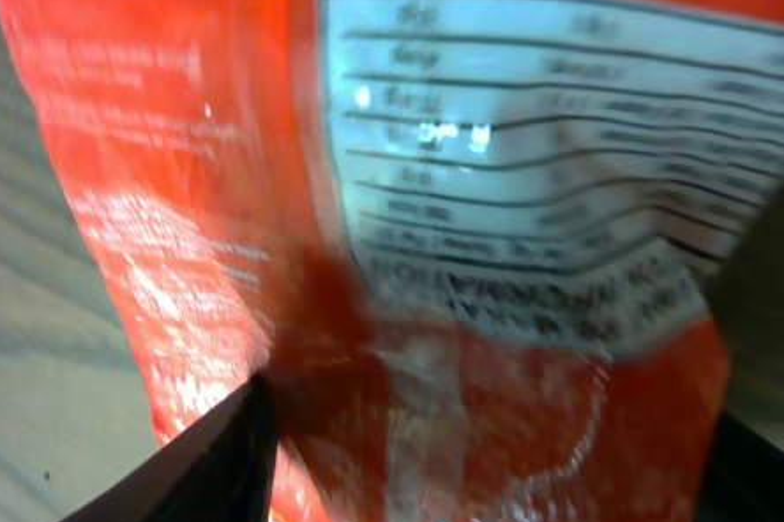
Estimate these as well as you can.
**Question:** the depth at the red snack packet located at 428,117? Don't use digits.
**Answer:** Seven centimetres.

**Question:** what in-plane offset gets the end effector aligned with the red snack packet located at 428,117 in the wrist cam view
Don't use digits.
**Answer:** Zero centimetres left and five centimetres up.

